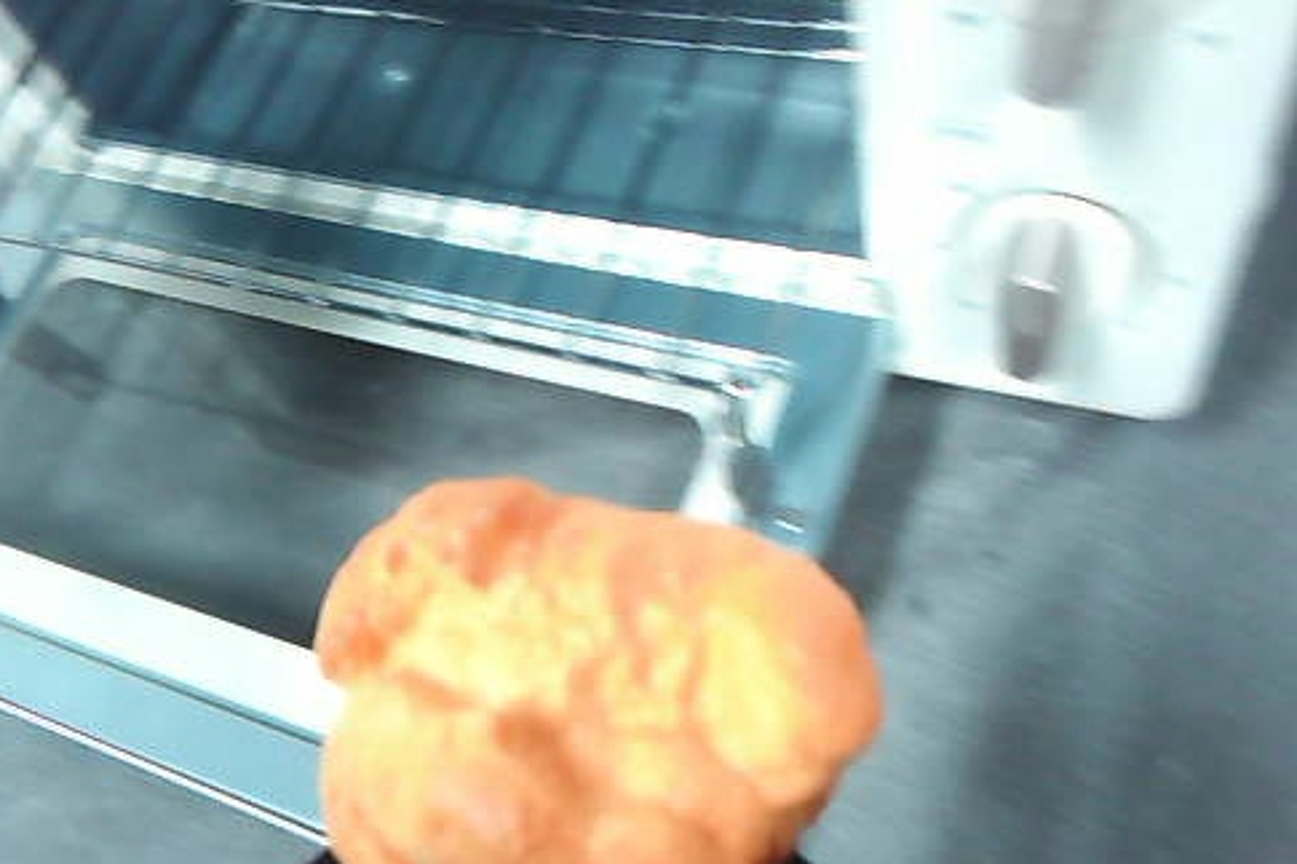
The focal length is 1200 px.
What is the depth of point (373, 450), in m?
0.366
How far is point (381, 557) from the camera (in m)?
0.116
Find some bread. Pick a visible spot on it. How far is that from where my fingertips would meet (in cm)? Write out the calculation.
Where the fingertips would meet: at (560, 858), depth ≈ 12.3 cm
Bread: at (597, 694), depth ≈ 10.6 cm
Forward = object depth - fingertip depth = 10.6 - 12.3 = -1.7 cm
Right of the fingertips ≈ 0.3 cm
Down from the fingertips ≈ -1.9 cm
Distance = sqrt(forward^2 + right^2 + down^2) = sqrt((-1.7)^2 + 0.3^2 + (-1.9)^2) = 2.6 cm
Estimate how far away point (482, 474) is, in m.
0.352
